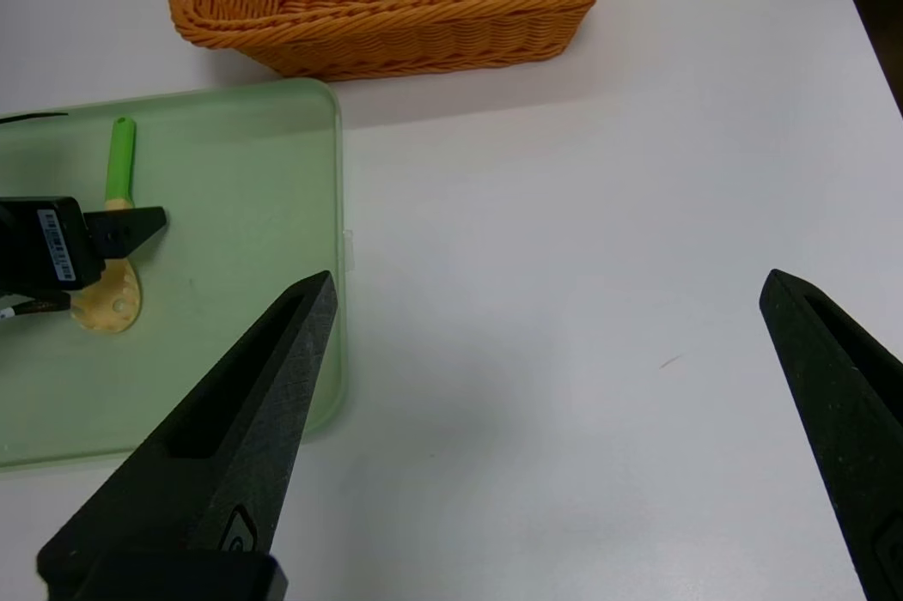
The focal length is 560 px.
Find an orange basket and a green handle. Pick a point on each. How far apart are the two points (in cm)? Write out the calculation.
Orange basket: pixel (343, 39), depth ≈ 36.5 cm
Green handle: pixel (121, 153), depth ≈ 40.3 cm
Difference across the image ≈ 18.4 cm
Depth difference = 40.3 − 36.5 = 3.8 cm
Distance = √(difference across the image² + depth difference²) = √(18.4² + 3.8²) = 18.8 cm
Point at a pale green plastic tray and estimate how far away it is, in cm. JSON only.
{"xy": [60, 391], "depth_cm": 35.7}
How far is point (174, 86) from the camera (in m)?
0.440
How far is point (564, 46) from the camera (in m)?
0.418
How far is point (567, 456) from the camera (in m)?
0.330
